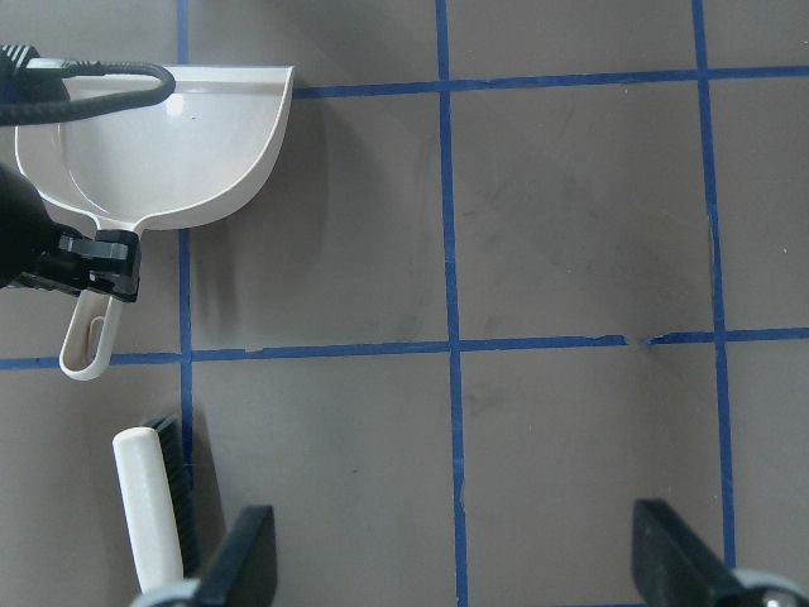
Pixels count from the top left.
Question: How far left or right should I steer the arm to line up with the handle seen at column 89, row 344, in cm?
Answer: 25.7 centimeters left.

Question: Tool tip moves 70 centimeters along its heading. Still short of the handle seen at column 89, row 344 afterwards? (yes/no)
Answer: No.

